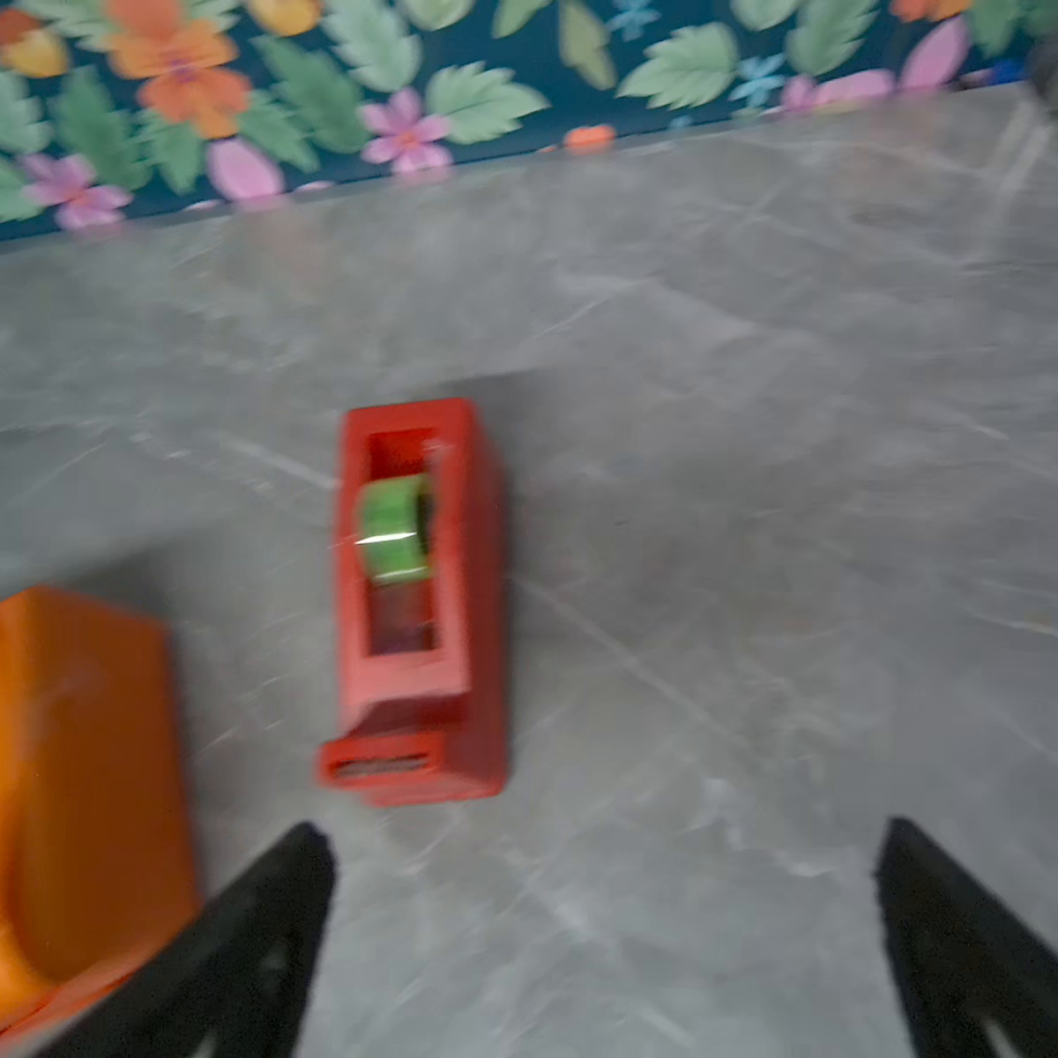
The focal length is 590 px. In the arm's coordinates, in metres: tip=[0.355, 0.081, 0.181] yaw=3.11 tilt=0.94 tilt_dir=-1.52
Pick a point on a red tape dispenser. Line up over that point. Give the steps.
Red tape dispenser: pixel (420, 509)
Spot straight below the gripper: (632, 845)
Error right in the picture ≈ -0.080 m
Error up in the picture ≈ 0.112 m
Picture right, in the arm's axes = (cos(yaw), sin(yaw)) = (cos(3.11), sin(3.11)) = (-1.000, 0.032)
Picture up, in the arm's axes = (-sin(yaw), cos(yaw)) = (-0.032, -1.000)
Move = error right · picture right + error up · picture up = -0.080 · (-1.000, 0.032) + 0.112 · (-0.032, -1.000) = (0.076, -0.115) m
Target = tip + move = (0.355, 0.081) + (0.076, -0.115) = (0.431, -0.034) m
Length of the move = √(0.076² + (-0.115)²) = 0.138 m
Lined up before the move (within 0.02 m)? 0.138 ≥ 0.02, so no
